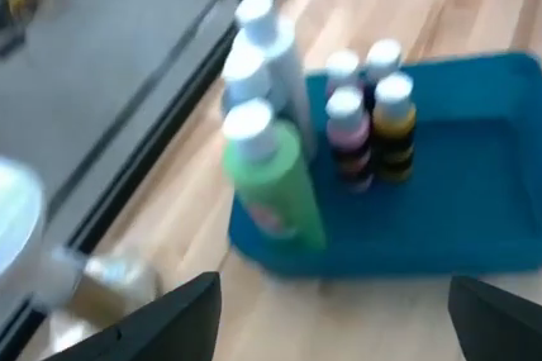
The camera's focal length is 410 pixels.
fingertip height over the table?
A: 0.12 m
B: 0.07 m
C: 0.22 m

C

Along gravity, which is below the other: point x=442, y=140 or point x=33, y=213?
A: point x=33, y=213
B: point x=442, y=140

B

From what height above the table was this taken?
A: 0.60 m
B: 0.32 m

B

